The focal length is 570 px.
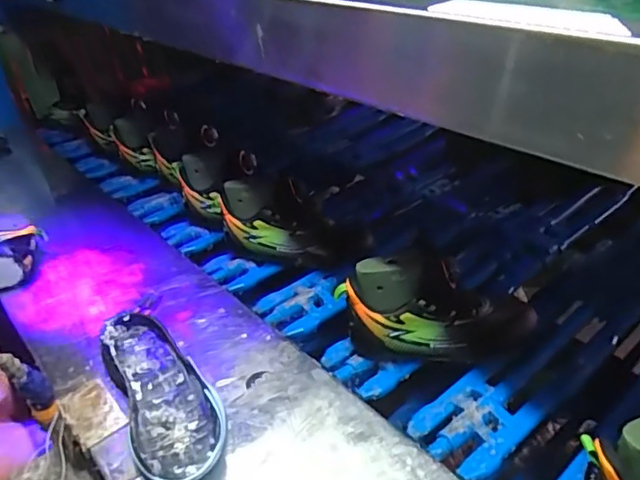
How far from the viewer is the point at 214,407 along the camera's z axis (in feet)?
1.934

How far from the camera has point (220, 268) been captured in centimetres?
88.7

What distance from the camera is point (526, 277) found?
83.6 cm

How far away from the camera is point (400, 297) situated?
64.7cm

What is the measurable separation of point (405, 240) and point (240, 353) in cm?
34.0

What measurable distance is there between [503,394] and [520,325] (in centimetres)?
10.9

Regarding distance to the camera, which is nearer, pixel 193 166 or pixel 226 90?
pixel 193 166

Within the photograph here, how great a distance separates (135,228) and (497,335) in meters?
0.637

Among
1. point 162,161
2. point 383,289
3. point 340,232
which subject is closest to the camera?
point 383,289

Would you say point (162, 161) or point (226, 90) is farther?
point (226, 90)

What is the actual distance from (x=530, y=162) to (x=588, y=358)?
550 millimetres

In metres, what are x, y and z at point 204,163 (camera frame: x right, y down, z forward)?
(-0.191, -0.126, 0.929)

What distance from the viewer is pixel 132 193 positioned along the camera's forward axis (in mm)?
1137

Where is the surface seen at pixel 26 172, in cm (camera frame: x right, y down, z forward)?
(-68.4, -15.7, 131.7)

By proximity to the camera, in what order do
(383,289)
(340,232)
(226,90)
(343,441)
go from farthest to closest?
(226,90) > (340,232) > (383,289) > (343,441)

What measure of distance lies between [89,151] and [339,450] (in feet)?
3.393

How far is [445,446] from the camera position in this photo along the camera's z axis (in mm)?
583

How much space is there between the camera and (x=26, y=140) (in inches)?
52.77

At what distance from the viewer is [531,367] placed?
65.9 centimetres

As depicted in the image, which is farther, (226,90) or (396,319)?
(226,90)

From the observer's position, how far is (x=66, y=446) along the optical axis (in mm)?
623

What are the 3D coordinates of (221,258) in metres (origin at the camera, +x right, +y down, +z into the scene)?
(-0.158, 0.030, 0.905)

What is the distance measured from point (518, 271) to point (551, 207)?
0.556 feet
